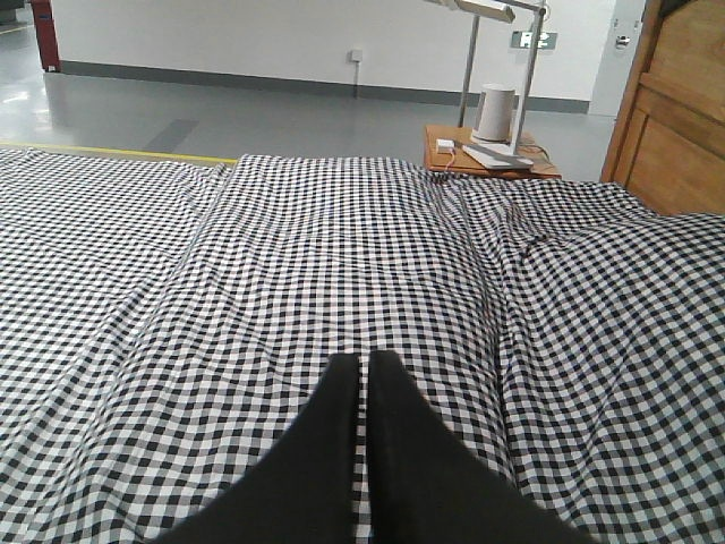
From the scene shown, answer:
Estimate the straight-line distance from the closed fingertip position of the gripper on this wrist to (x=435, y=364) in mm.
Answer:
594

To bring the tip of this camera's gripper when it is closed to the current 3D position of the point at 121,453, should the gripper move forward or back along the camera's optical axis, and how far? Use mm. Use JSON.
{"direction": "forward", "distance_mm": 437}

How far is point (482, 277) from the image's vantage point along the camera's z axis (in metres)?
0.972

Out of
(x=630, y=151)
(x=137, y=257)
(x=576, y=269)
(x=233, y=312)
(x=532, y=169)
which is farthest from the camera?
(x=532, y=169)

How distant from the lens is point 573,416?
729 millimetres

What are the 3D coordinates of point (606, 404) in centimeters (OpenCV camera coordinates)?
(31.2, 18.8, 71.6)

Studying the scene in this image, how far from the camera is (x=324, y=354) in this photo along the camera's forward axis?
717 mm

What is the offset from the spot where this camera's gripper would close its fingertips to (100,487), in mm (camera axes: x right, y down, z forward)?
(-240, 183, 399)

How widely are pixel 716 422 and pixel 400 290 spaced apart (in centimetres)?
42.4

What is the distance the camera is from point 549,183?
1.493 m

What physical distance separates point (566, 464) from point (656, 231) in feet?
1.339

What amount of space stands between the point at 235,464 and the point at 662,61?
1364 mm

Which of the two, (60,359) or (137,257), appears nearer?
(60,359)

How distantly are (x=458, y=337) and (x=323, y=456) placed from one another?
69.5 cm

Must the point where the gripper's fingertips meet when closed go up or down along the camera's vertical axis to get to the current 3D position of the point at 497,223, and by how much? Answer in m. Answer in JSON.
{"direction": "up", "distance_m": 0.099}

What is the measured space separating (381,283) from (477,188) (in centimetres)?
63.9

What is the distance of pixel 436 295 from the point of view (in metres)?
0.845

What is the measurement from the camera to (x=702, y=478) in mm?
593

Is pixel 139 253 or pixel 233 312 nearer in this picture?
pixel 233 312

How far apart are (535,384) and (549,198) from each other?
0.730 meters

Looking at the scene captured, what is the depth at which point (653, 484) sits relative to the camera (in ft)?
2.027

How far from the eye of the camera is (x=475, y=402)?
2.129ft

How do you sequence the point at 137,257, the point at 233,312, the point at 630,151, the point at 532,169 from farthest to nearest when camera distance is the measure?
the point at 532,169
the point at 630,151
the point at 137,257
the point at 233,312

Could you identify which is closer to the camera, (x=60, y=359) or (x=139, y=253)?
(x=60, y=359)

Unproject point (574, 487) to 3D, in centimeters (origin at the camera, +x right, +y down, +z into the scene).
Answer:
(23.9, 26.0, 63.2)

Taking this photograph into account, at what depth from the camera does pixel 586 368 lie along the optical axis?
0.779 metres

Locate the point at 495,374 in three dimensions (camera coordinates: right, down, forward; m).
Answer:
(0.178, 0.157, 0.743)
